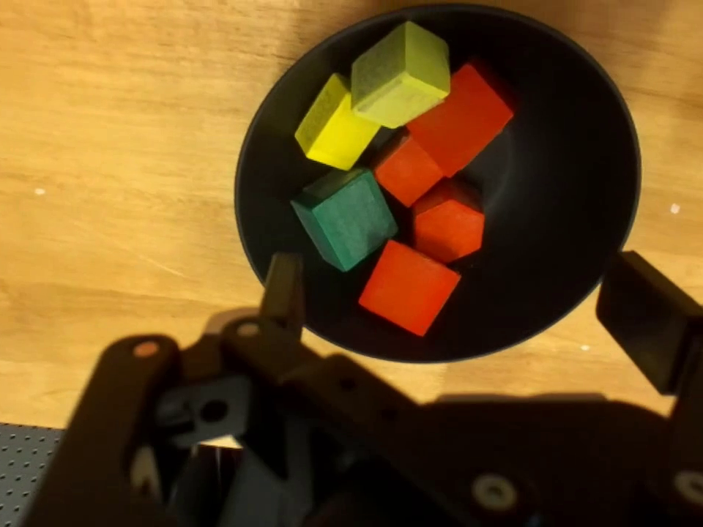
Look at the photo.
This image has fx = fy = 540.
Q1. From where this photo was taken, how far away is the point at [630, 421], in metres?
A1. About 0.086 metres.

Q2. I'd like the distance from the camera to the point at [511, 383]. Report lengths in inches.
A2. About 13.9 inches.

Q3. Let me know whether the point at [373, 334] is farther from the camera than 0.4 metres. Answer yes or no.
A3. No.

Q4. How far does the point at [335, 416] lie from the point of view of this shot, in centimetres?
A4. About 8.1 centimetres.

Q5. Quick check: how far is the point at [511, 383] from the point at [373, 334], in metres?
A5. About 0.130 metres.

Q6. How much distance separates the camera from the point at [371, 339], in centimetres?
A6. About 27.0 centimetres.

